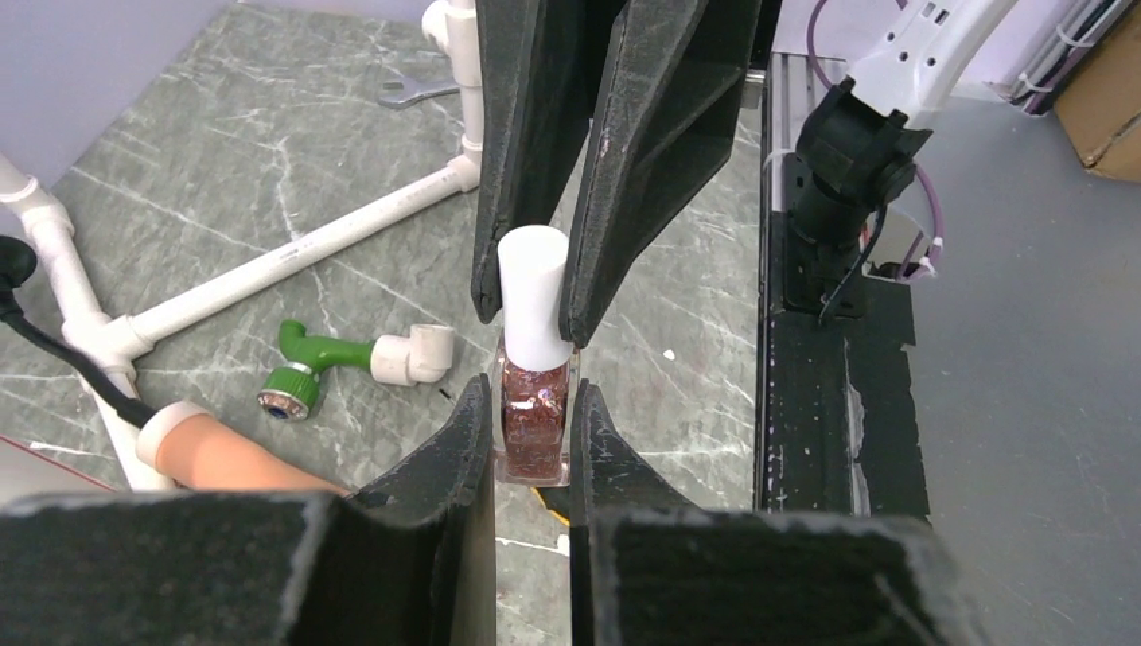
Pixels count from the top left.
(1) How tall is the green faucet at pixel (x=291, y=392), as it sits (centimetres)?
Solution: 4.6 cm
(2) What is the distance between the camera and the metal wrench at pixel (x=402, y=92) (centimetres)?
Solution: 66.8 cm
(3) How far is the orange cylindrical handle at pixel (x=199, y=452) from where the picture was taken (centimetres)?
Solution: 37.9 cm
